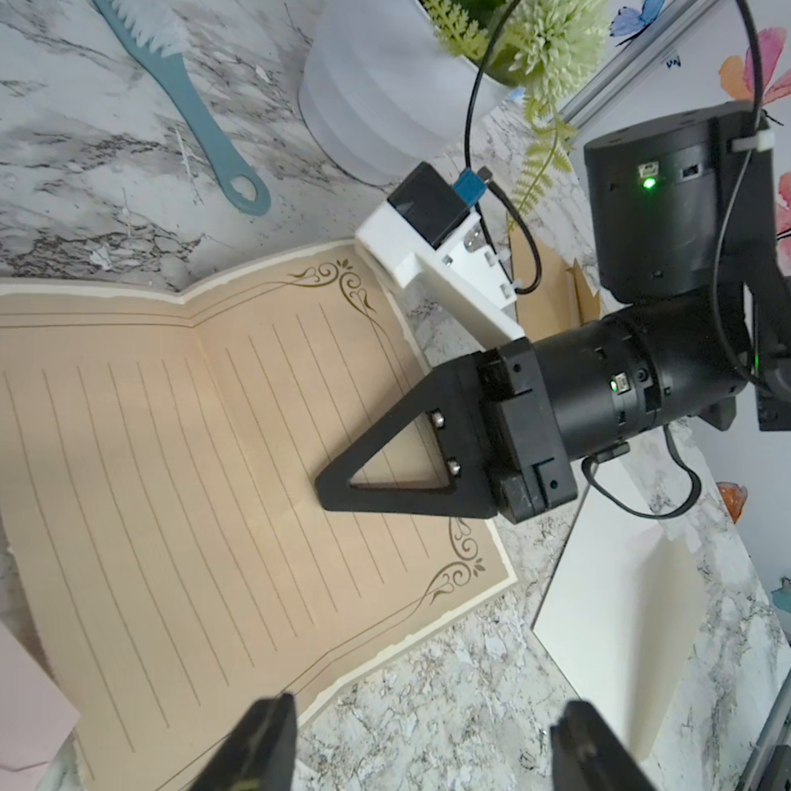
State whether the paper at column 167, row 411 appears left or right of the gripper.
left
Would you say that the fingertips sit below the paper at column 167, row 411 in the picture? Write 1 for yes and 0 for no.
1
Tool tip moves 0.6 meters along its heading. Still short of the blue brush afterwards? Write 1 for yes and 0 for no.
0
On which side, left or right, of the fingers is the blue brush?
left
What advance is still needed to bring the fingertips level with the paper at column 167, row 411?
0.147 meters
